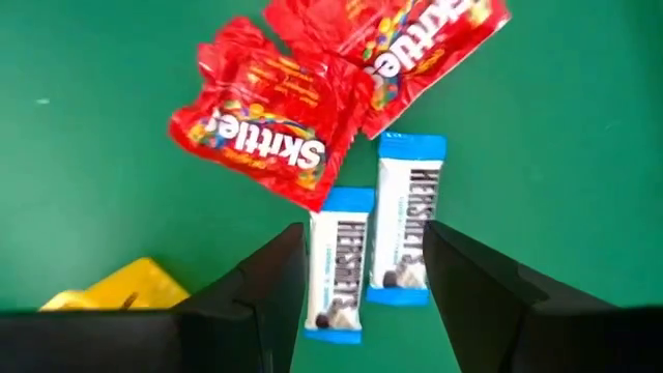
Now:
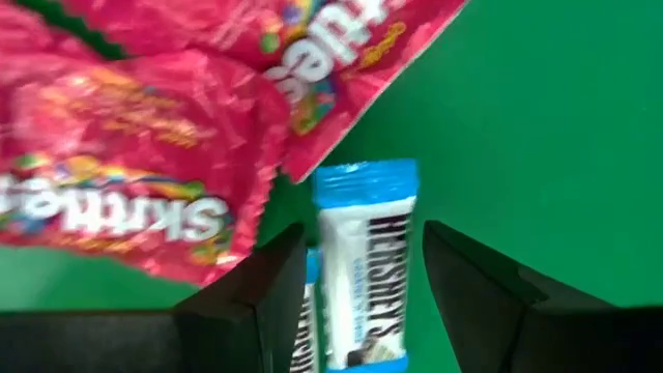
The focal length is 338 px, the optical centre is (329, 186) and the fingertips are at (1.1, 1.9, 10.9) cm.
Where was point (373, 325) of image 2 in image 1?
[406, 252]
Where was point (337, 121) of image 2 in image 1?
[398, 104]
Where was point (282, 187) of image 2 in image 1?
[359, 141]
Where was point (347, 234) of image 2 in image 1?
[396, 177]
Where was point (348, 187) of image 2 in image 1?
[400, 146]
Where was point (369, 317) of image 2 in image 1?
[404, 244]
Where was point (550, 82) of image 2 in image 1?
[539, 96]
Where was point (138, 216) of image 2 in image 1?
[275, 144]
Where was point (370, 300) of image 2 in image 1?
[405, 231]
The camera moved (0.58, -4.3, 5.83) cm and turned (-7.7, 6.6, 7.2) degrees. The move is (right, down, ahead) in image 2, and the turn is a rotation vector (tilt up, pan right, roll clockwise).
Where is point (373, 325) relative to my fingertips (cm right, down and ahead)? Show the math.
Same point in image 1: (406, 252)
Lens distortion: small
Without the rotation = (406, 252) rotated by (7.7, -6.6, -7.2) degrees = (370, 198)
Shift in y = 198 - 325 = -127 px
Pixels from centre = 198 - 186 = 12 px
Depth = (focal length * move down - pixels from centre * move ahead) / shift = (338 * (-4.3) - 12 * 5.83) / (-127) = (-1453.4 - 69.96) / (-127) = -1523.36 / (-127) = 12.0 cm
Right of the camera = (x - centre x) * depth / focal length = (373 - 329) * 12.0 / 338 = 1.6 cm
Down from the camera = (y - centre y) * depth / focal length = (325 - 186) * 12.0 / 338 = 4.9 cm
From the fingertips = (right, down, depth) - fingertips = (1.6, 4.9, 12.0) - (1.1, 1.9, 10.9) = (0.5, 3.0, 1.1) cm
Would the fingertips close on that exact spot? no
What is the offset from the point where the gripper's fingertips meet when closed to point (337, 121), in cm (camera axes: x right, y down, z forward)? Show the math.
Same point in image 1: (398, 104)
Lens distortion: small
Without the rotation = (398, 104) rotated by (7.7, -6.6, -7.2) degrees = (346, 50)
Shift in y = 50 - 121 = -71 px
Pixels from centre = 50 - 186 = -136 px
Depth = (focal length * move down - pixels from centre * move ahead) / shift = (338 * (-4.3) - (-136) * 5.83) / (-71) = (-1453.4 - (-792.88)) / (-71) = -660.52 / (-71) = 9.3 cm
Right of the camera = (x - centre x) * depth / focal length = (337 - 329) * 9.3 / 338 = 0.2 cm
Down from the camera = (y - centre y) * depth / focal length = (121 - 186) * 9.3 / 338 = -1.8 cm
From the fingertips = (right, down, depth) - fingertips = (0.2, -1.8, 9.3) - (1.1, 1.9, 10.9) = (-0.9, -3.7, -1.6) cm
Would the fingertips close on that exact spot? no
